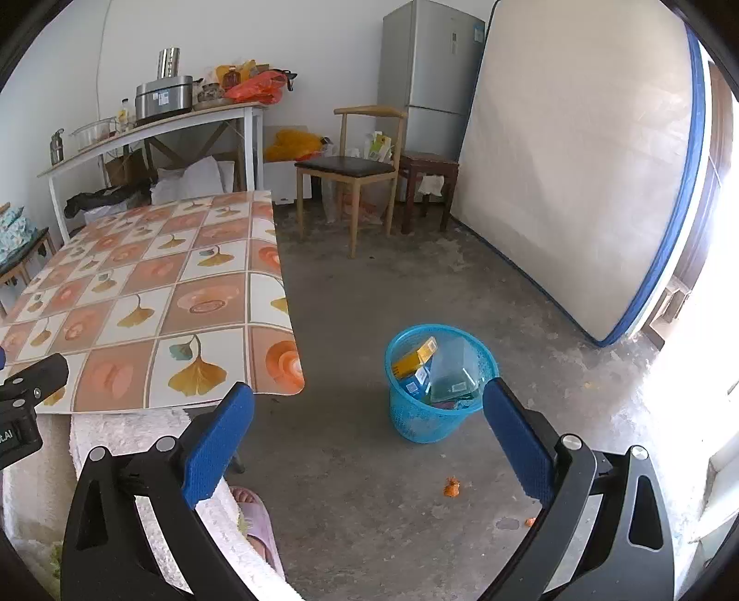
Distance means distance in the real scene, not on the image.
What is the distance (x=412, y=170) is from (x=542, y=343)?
40.22 inches

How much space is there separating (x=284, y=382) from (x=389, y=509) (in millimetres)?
489

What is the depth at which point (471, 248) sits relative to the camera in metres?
1.511

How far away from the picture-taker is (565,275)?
3.505ft

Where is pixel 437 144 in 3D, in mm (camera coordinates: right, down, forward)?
(497, -1139, 1741)

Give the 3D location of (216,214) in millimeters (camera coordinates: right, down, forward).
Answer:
(-294, -176, 479)

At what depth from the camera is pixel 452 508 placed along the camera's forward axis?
0.495 m

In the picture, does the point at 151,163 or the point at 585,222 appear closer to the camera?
the point at 585,222

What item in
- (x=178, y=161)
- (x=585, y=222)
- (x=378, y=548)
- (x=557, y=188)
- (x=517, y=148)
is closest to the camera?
(x=378, y=548)

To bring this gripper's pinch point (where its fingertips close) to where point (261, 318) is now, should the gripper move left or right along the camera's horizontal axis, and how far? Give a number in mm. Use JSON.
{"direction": "left", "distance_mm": 103}

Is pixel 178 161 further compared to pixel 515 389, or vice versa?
pixel 178 161

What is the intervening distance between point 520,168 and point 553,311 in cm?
76.1

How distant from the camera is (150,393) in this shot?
0.171 m

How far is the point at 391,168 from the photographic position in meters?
1.262

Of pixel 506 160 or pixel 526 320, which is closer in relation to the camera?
pixel 526 320

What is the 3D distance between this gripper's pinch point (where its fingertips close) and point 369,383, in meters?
0.670

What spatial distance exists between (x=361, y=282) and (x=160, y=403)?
103.2 cm

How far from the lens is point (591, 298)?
0.946 meters

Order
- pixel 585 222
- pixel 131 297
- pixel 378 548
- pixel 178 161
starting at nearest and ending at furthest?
1. pixel 131 297
2. pixel 378 548
3. pixel 585 222
4. pixel 178 161

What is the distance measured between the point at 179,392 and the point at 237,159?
1.721m

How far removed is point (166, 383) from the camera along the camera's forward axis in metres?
0.181

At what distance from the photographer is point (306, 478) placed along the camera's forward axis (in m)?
0.547

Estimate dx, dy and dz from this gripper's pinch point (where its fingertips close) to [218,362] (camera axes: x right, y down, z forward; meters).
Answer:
(-0.122, 0.010, 0.078)

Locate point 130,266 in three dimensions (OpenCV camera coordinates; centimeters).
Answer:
(-36.3, -5.9, 32.1)

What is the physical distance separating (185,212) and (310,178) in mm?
1425

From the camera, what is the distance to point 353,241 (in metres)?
1.271

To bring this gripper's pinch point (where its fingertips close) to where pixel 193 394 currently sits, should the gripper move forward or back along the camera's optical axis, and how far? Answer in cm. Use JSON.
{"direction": "forward", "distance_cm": 5.0}
